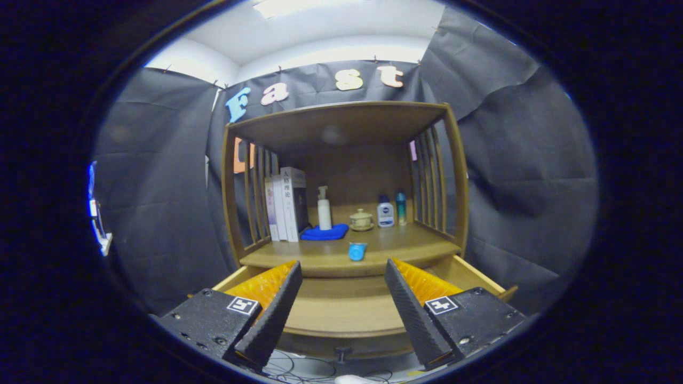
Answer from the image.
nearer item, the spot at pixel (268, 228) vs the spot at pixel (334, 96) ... the spot at pixel (268, 228)
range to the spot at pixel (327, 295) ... 35.0 cm
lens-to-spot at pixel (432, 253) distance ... 32.7 cm
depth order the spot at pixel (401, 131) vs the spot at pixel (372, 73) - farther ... the spot at pixel (372, 73)
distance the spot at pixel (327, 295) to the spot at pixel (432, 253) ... 27.4 cm
